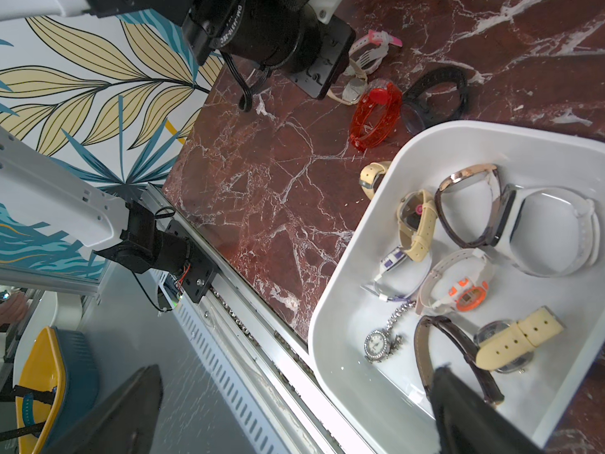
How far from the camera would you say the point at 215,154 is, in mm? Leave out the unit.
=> 567
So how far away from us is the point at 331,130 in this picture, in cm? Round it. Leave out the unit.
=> 40
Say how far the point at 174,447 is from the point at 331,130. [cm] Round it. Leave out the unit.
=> 49
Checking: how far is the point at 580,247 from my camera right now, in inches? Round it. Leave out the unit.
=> 9
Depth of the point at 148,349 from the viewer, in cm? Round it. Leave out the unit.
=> 51
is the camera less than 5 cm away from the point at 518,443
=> no
